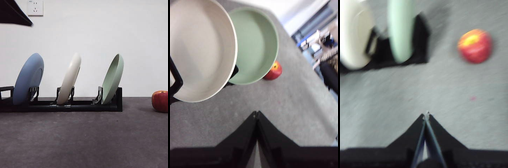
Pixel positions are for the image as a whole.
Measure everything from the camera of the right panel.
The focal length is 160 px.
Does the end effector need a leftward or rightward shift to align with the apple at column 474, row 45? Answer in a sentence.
Relative to my fingers, the apple at column 474, row 45 is on my right.
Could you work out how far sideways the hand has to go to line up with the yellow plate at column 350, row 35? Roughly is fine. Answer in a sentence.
The lateral offset of the yellow plate at column 350, row 35 from the gripper fingertips is 18 cm left.
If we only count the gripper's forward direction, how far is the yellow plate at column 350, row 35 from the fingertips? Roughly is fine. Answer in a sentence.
The forward distance from the fingertips along the approach axis to the yellow plate at column 350, row 35 is 29 cm.
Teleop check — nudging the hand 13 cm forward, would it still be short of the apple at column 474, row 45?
yes
